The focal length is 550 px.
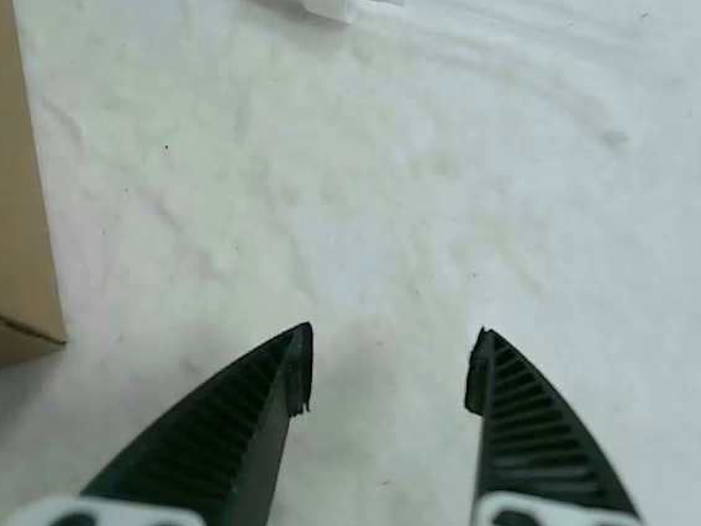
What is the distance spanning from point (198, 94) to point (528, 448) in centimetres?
20.2

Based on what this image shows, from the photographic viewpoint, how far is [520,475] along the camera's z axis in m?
0.088

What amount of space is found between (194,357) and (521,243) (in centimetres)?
13.0

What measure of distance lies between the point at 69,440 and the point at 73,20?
0.183 m

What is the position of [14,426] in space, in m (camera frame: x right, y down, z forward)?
(-0.112, 0.054, 0.184)

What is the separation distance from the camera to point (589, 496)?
3.34 inches

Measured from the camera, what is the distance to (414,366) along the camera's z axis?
0.198 metres

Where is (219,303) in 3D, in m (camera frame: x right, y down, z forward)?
(-0.049, 0.015, 0.205)

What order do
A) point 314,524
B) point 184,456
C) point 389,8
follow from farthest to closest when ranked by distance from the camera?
1. point 389,8
2. point 314,524
3. point 184,456

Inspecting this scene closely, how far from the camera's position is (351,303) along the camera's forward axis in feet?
0.676

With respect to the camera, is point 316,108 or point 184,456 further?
point 316,108

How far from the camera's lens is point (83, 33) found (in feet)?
0.818

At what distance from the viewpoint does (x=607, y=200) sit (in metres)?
0.225

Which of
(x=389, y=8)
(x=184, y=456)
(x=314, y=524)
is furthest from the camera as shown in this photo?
(x=389, y=8)

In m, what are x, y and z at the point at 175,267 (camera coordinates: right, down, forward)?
(-0.066, 0.002, 0.211)

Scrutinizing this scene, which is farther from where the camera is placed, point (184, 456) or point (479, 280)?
point (479, 280)

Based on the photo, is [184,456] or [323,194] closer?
[184,456]

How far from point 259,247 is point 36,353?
0.083 meters

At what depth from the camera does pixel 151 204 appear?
220 millimetres

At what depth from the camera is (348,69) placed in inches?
9.64

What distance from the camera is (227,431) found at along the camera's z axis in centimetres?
9.7

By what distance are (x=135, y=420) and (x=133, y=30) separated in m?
0.170
